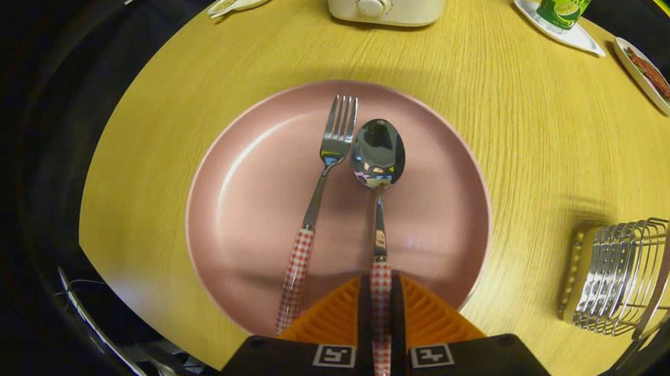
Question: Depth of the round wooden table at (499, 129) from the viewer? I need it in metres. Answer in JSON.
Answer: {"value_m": 0.160}

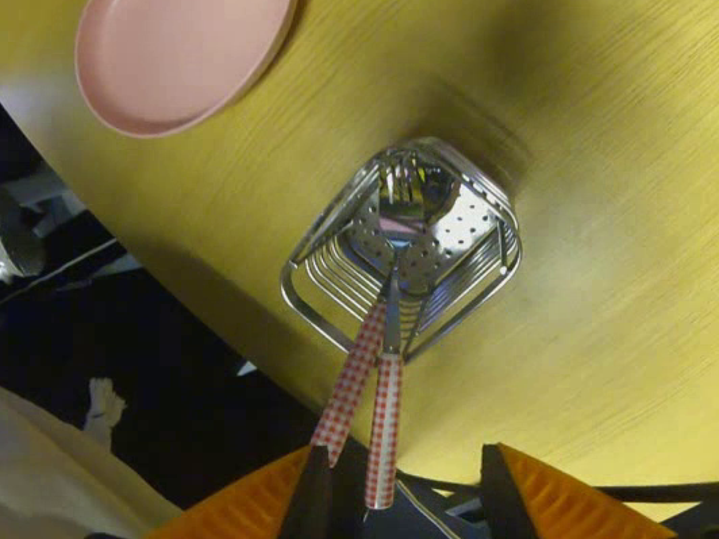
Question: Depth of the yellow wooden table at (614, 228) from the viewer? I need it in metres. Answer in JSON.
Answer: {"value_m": 0.235}

